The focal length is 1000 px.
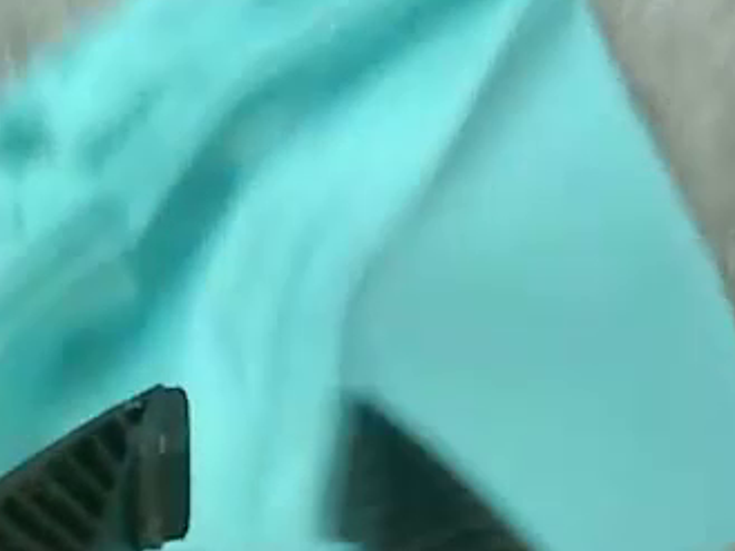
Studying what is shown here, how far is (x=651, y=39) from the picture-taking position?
0.215 metres

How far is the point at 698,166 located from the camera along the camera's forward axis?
0.225 m

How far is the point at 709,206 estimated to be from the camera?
0.748 feet

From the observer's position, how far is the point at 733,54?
22.0 centimetres

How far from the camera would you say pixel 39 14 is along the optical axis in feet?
0.618

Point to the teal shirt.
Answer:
(532, 302)

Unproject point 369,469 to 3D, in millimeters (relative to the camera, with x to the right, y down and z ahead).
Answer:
(0, 22, 117)

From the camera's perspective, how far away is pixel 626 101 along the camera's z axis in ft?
0.692

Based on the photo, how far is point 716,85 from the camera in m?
0.221

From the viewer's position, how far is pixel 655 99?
0.219 meters
